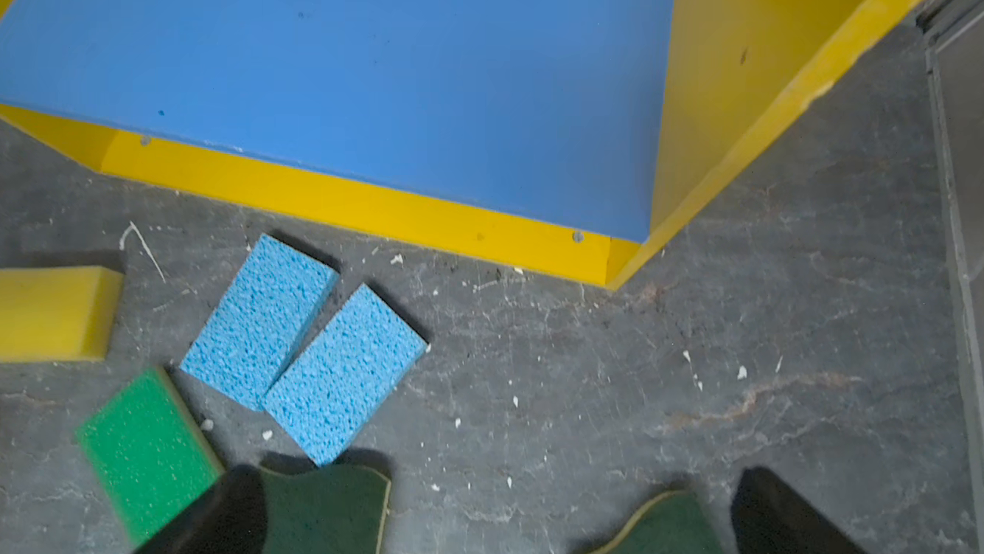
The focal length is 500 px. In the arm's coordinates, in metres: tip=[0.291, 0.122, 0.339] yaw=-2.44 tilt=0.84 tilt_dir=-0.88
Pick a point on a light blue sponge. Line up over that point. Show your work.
Light blue sponge: at (339, 381)
Where the gripper would land: (494, 429)
Offset right in the image ≈ -0.127 m
Offset up in the image ≈ 0.036 m
Image right, in the arm's axes = (cos(yaw), sin(yaw)) = (cos(-2.44), sin(-2.44)) = (-0.764, -0.645)
Image up, in the arm's axes = (-sin(yaw), cos(yaw)) = (0.645, -0.764)
Move = offset right · image right + offset up · image up = -0.127 · (-0.764, -0.645) + 0.036 · (0.645, -0.764) = (0.120, 0.054) m
Goal = tip + move = (0.291, 0.122) + (0.120, 0.054) = (0.411, 0.176) m
Distance to move = √(0.120² + 0.054²) = 0.132 m
Lined up before moving (within 0.02 m)? 0.132 ≥ 0.02, so no
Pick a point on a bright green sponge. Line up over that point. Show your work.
Bright green sponge: at (147, 451)
Where the gripper would land: (494, 429)
Offset right in the image ≈ -0.268 m
Offset up in the image ≈ -0.012 m
Image right, in the arm's axes = (cos(yaw), sin(yaw)) = (cos(-2.44), sin(-2.44)) = (-0.764, -0.645)
Image up, in the arm's axes = (-sin(yaw), cos(yaw)) = (0.645, -0.764)
Move = offset right · image right + offset up · image up = -0.268 · (-0.764, -0.645) + (-0.012) · (0.645, -0.764) = (0.197, 0.182) m
Goal = tip + move = (0.291, 0.122) + (0.197, 0.182) = (0.488, 0.304) m
Distance to move = √(0.197² + 0.182²) = 0.268 m
Lined up before moving (within 0.02 m)? 0.268 ≥ 0.02, so no
